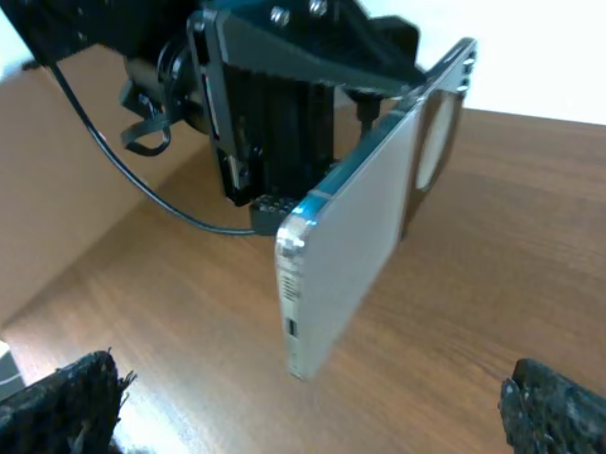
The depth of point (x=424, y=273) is 52.3 cm.
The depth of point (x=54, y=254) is 83.1 cm.
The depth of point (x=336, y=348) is 49.7 cm.
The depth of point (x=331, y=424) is 44.0 cm.
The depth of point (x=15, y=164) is 74.1 cm.
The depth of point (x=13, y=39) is 19.2 cm.
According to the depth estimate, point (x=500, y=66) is 61.2 cm from the camera.
